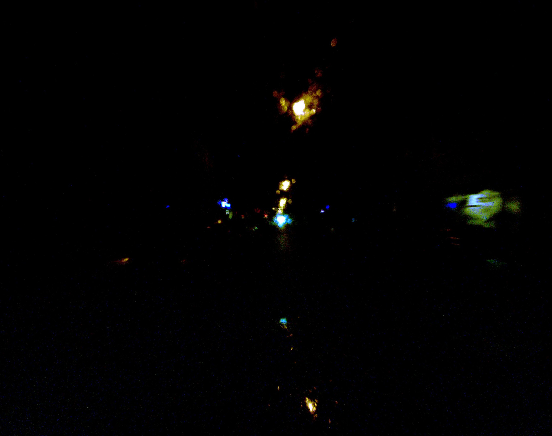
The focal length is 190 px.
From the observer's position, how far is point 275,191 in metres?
42.0

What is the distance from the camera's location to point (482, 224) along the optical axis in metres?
8.89

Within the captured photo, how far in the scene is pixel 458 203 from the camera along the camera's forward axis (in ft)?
33.4

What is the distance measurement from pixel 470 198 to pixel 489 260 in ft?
30.2

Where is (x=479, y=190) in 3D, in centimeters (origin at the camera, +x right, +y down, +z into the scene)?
(932, -137, 890)

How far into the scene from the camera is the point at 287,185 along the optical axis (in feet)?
130

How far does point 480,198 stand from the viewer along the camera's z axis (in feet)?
35.6

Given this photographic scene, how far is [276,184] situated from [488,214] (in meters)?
36.9

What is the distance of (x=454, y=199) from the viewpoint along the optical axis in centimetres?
1087

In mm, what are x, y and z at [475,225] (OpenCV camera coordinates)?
(9604, 287, 9401)

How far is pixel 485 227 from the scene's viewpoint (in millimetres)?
8765

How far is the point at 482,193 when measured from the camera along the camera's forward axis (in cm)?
899

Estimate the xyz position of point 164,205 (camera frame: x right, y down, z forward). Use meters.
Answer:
(-5.59, -0.71, 9.64)

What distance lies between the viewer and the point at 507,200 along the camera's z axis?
839 cm
